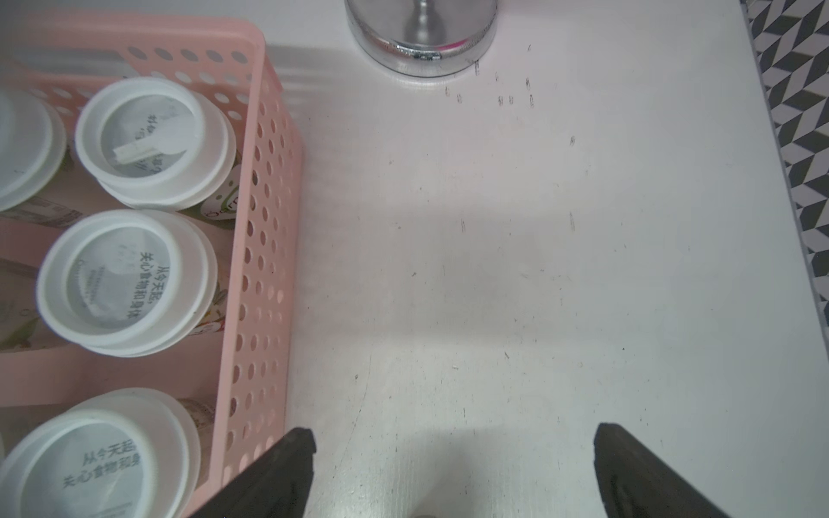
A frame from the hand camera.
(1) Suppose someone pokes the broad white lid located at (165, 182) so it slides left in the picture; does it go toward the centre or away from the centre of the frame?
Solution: away from the centre
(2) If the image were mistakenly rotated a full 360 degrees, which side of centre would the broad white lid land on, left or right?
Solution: left
